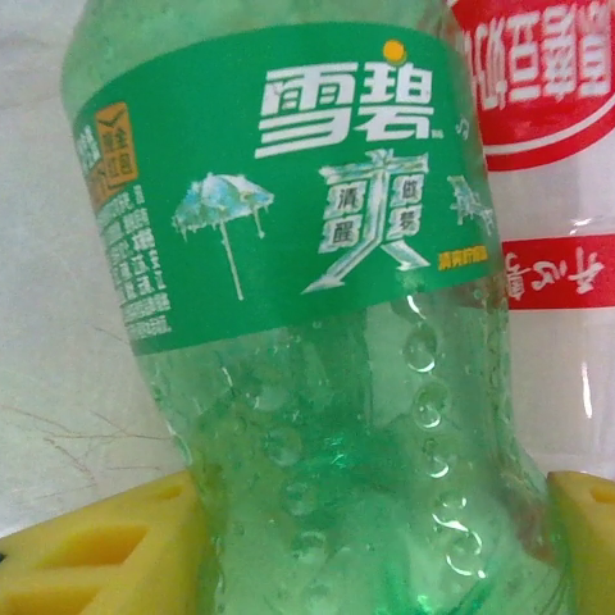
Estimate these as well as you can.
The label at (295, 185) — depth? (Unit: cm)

5.9 cm

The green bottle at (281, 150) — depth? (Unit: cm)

5.8 cm

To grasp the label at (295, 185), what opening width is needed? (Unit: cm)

3.4 cm

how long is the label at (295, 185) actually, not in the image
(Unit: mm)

54 mm

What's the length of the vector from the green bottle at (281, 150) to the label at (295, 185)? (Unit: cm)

0.4 cm

